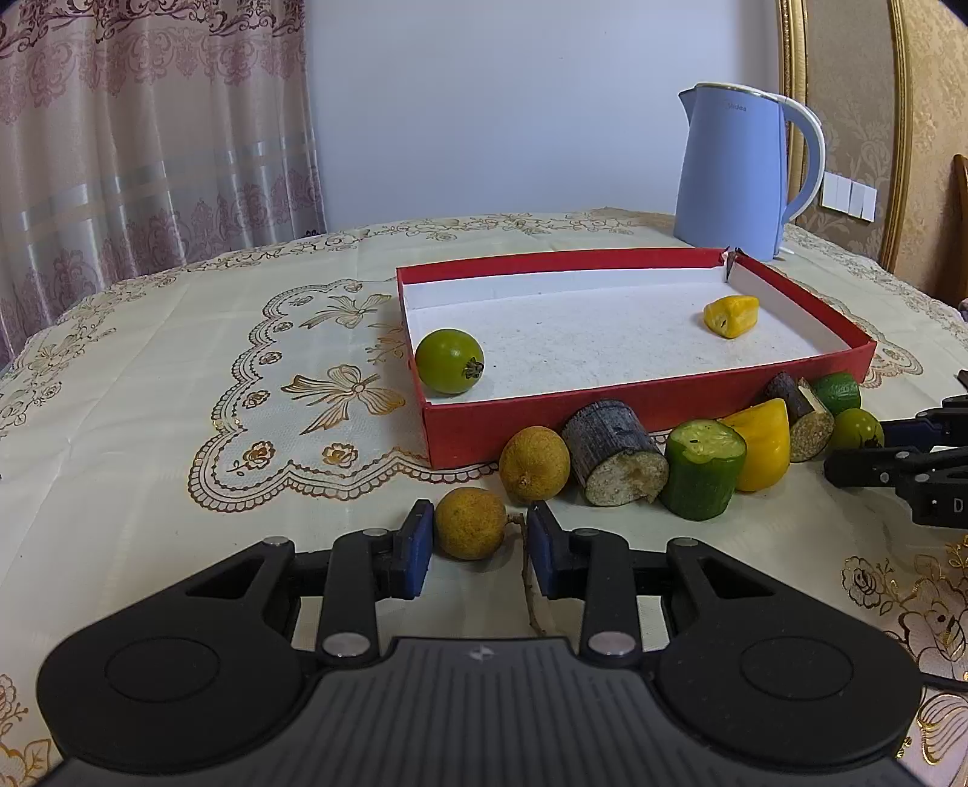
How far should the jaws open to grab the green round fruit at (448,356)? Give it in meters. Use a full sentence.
The green round fruit at (448,356) is approximately 0.034 m in width.
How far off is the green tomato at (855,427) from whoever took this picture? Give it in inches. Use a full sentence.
Along the camera's viewing axis, the green tomato at (855,427) is 6.8 in out.
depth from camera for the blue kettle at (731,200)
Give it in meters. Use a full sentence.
Relative to the camera, the blue kettle at (731,200) sits at a depth of 0.465 m.
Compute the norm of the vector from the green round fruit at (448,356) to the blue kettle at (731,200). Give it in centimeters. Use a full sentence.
Taking depth into account, the green round fruit at (448,356) and the blue kettle at (731,200) are 46.9 cm apart.
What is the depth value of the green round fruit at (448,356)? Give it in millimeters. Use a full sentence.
The green round fruit at (448,356) lies at roughly 225 mm from the camera.
